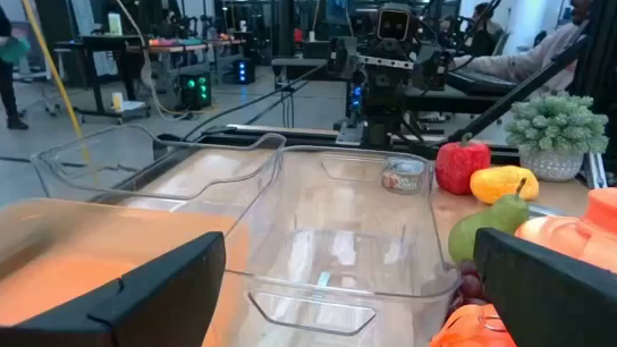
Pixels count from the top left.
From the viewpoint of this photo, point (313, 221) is 19 in away.
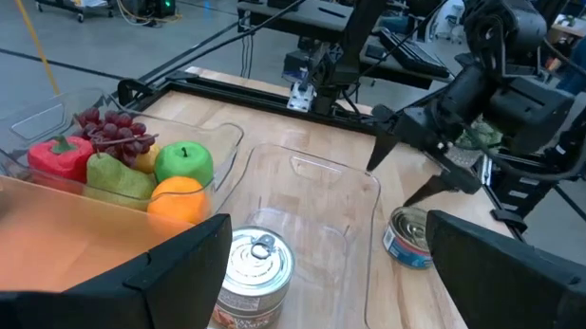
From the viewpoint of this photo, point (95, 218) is 13 in away.
